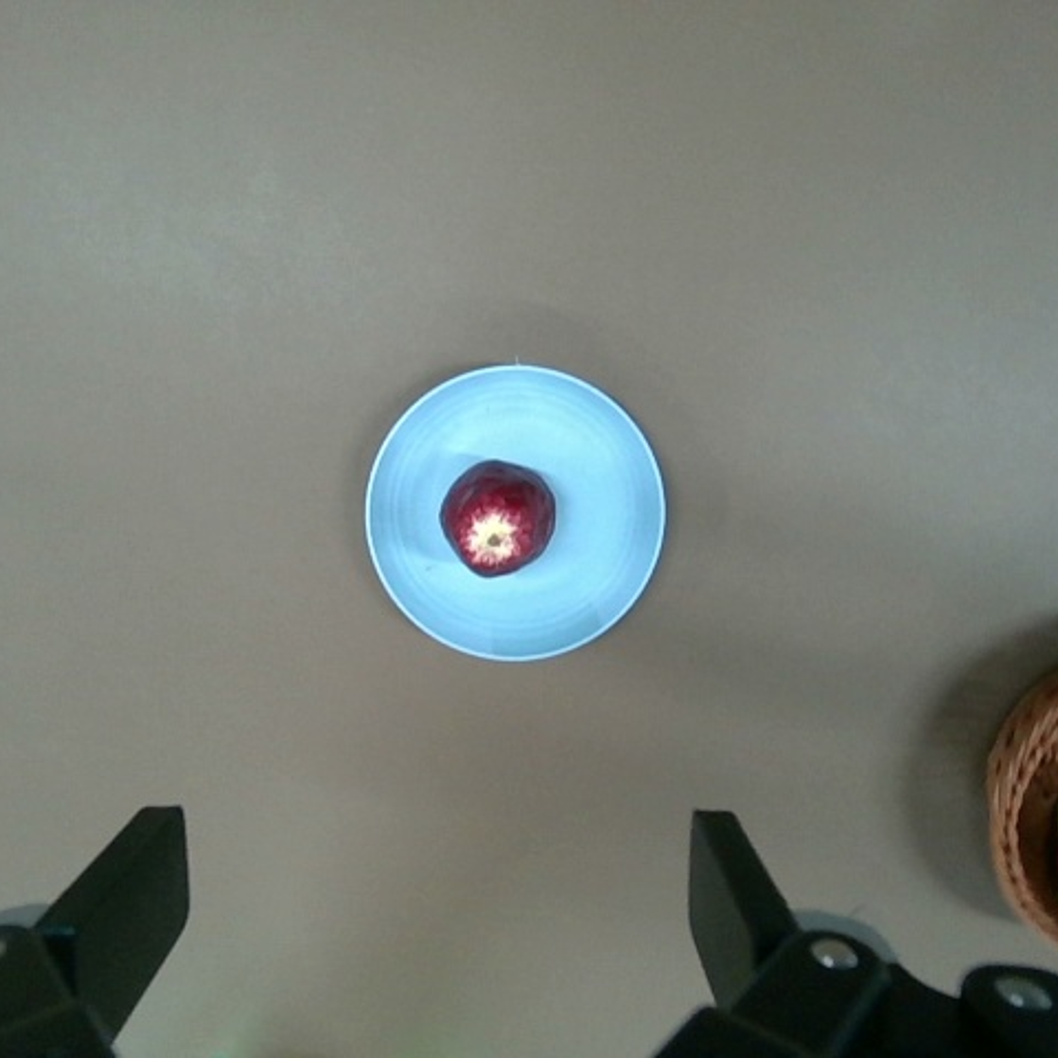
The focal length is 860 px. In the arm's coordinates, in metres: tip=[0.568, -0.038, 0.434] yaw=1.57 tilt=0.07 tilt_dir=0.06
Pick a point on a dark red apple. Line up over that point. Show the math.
Dark red apple: pixel (497, 512)
Going straight down, the gripper lands at: (472, 546)
Offset right in the picture ≈ 0.016 m
Offset up in the picture ≈ 0.021 m
Picture right, in the arm's axes = (cos(yaw), sin(yaw)) = (cos(1.57), sin(1.57)) = (0.001, 1.000)
Picture up, in the arm's axes = (-sin(yaw), cos(yaw)) = (-1.000, 0.001)
Move = offset right × picture right + offset up × picture up = 0.016 × (0.001, 1.000) + 0.021 × (-1.000, 0.001) = (-0.021, 0.016) m
Target = tip + move = (0.568, -0.038) + (-0.021, 0.016) = (0.547, -0.022) m
Length of the move = √((-0.021)² + 0.016²) = 0.026 m
Lined up to begin with (within 0.02 m)? 0.026 ≥ 0.02, so no
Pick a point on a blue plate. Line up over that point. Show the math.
Blue plate: pixel (541, 419)
Going straight down, the gripper lands at: (472, 546)
Offset right in the picture ≈ 0.047 m
Offset up in the picture ≈ 0.073 m
Picture right, in the arm's axes = (cos(yaw), sin(yaw)) = (cos(1.57), sin(1.57)) = (0.001, 1.000)
Picture up, in the arm's axes = (-sin(yaw), cos(yaw)) = (-1.000, 0.001)
Move = offset right × picture right + offset up × picture up = 0.047 × (0.001, 1.000) + 0.073 × (-1.000, 0.001) = (-0.073, 0.047) m
Target = tip + move = (0.568, -0.038) + (-0.073, 0.047) = (0.495, 0.009) m
Length of the move = √((-0.073)² + 0.047²) = 0.087 m
Lined up to begin with (within 0.02 m)? 0.087 ≥ 0.02, so no
